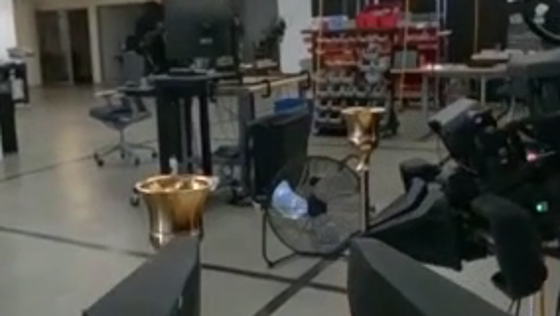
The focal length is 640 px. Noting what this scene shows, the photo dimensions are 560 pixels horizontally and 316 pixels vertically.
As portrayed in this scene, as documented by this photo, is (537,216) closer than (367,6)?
Yes

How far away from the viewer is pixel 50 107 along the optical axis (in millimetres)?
6014

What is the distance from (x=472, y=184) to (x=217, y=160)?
400.0cm

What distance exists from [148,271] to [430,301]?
3.8cm

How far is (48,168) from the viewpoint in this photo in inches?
205.89

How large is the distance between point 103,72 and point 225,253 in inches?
122.72

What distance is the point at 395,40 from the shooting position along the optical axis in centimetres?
563.4

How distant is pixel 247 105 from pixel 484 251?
3881 millimetres

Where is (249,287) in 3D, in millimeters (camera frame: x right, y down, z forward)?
(-154, 612, 3039)

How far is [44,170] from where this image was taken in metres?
5.169

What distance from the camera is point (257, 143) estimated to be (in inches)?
160.86

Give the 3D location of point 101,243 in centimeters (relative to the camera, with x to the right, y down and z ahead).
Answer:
(-103.6, 49.5, 360.7)

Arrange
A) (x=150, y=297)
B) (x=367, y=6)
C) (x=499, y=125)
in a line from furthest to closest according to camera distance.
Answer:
(x=367, y=6), (x=499, y=125), (x=150, y=297)

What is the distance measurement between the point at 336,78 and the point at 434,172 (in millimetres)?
5085

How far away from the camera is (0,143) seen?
5.436 metres

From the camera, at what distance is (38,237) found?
12.292 feet

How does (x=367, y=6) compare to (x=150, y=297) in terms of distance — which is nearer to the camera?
(x=150, y=297)

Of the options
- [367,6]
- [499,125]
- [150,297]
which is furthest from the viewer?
[367,6]

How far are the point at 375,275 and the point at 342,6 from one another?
226.24 inches

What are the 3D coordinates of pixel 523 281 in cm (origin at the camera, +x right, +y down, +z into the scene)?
(15.1, 7.7, 41.7)

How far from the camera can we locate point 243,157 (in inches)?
165.40

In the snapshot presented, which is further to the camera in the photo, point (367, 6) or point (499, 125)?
point (367, 6)

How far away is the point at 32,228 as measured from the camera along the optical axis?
3.906 metres
